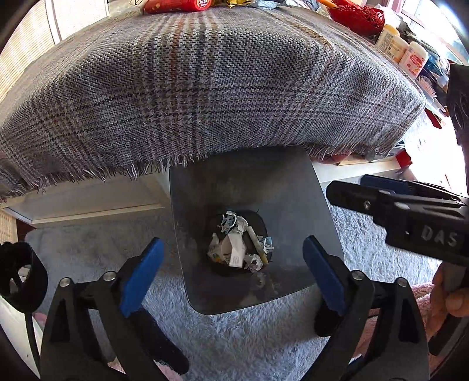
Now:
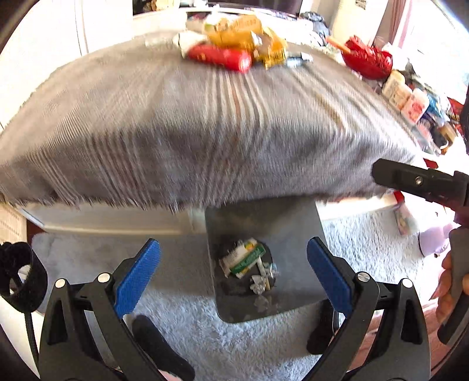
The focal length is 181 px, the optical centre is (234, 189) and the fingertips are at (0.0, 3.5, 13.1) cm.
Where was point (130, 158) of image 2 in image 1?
[68, 115]
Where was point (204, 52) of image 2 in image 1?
[160, 2]
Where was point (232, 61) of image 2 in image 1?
[187, 1]
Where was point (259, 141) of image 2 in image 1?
[209, 59]
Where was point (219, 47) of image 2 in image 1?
out of view
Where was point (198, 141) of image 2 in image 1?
[129, 71]
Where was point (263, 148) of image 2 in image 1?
[217, 69]
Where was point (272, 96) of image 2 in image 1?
[231, 19]
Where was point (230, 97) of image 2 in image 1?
[175, 23]
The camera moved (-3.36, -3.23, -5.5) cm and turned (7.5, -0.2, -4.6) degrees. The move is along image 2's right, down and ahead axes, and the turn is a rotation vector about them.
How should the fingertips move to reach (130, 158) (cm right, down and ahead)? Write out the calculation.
Match in image 1: (68, 115)
Lens distortion: too large to triangulate
Depth by eye ≈ 15.6 cm
Right of the camera ≈ -10.4 cm
Down from the camera ≈ -3.0 cm
Offset = (right, down, depth) - fingertips = (-10.4, -3.0, 15.6) - (0.0, 3.5, 13.1) = (-10.4, -6.5, 2.5) cm
Between the fingers? no
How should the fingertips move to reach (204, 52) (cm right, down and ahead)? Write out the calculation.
Match in image 1: (160, 2)
Lens distortion: too large to triangulate
Depth by eye ≈ 19.8 cm
Right of the camera ≈ -4.2 cm
Down from the camera ≈ -19.1 cm
Offset = (right, down, depth) - fingertips = (-4.2, -19.1, 19.8) - (0.0, 3.5, 13.1) = (-4.2, -22.6, 6.7) cm
Between the fingers? no
